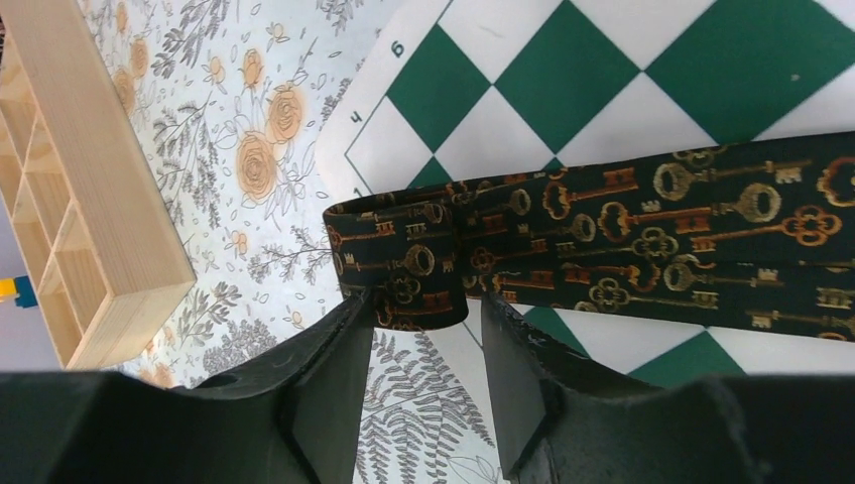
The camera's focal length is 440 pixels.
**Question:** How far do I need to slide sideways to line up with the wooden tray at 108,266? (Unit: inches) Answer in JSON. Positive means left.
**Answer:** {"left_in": 8.1}

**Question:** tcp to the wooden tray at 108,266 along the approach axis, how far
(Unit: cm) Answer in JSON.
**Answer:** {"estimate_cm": 8.7}

